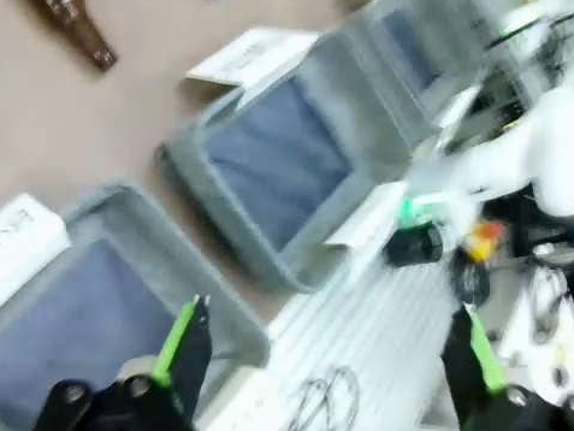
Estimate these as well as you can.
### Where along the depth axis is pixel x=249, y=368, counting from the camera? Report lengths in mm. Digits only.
390

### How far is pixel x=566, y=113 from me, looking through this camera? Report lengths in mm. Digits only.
628

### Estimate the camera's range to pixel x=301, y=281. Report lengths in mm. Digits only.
473

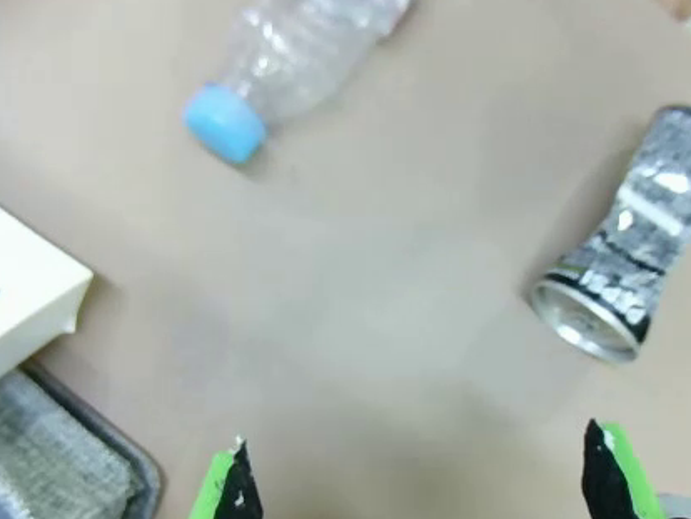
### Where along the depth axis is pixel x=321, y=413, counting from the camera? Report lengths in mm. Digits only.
241

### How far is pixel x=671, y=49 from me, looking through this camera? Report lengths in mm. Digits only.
265

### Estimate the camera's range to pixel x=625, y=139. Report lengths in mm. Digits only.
258

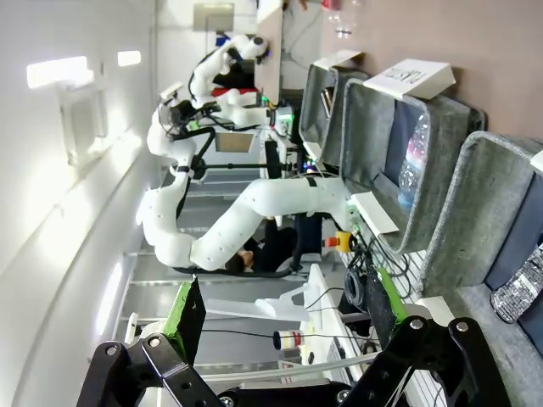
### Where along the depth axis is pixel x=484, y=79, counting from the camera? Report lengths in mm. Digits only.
303

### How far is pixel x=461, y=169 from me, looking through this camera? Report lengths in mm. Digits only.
248

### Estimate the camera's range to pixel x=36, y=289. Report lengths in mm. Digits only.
1857

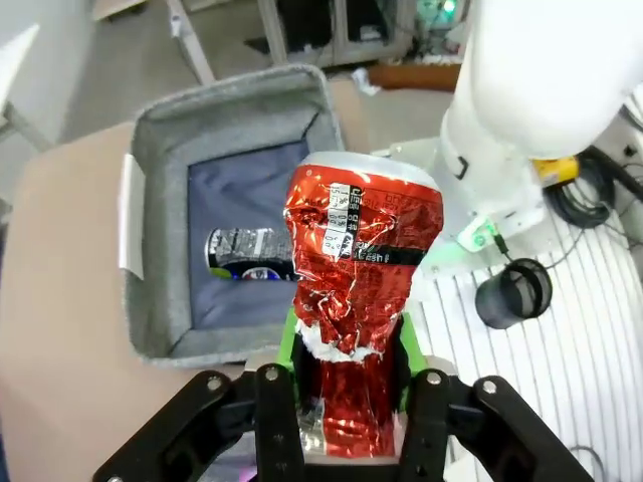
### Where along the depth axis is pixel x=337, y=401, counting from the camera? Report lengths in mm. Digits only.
121

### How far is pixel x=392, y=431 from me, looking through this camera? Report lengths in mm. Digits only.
117

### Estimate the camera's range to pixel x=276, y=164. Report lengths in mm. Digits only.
452

